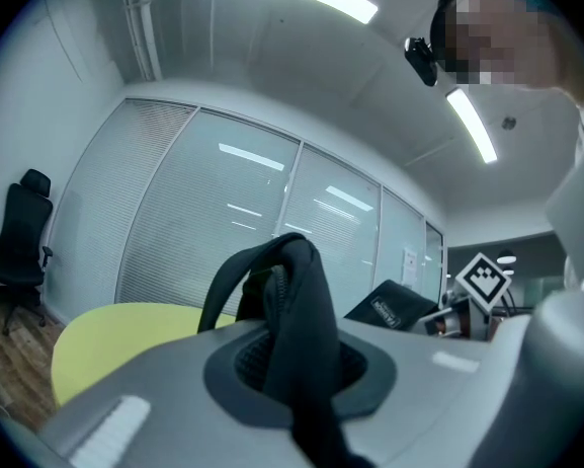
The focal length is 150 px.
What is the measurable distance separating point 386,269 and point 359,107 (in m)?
2.497

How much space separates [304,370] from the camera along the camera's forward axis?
6.1 cm

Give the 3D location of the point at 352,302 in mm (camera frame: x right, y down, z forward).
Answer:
(604, 677, 1382)

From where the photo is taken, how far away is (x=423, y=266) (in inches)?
77.55

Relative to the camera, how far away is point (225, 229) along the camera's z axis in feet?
3.616

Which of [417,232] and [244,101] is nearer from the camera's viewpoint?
[244,101]

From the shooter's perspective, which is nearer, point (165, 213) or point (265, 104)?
point (165, 213)

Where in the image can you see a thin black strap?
[303, 323]

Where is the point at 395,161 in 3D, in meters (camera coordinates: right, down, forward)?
(1.685, -1.189, 2.098)

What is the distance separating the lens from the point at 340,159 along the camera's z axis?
1.618 meters

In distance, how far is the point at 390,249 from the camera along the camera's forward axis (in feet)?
5.599

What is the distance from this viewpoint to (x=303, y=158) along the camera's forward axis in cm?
147.3

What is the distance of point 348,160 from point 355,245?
40.37 inches

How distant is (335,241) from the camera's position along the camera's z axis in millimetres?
1426

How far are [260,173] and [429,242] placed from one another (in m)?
2.921

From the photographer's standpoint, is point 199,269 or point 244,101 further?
point 244,101

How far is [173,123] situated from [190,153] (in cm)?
47.0

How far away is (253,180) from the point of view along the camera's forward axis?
1.249 meters
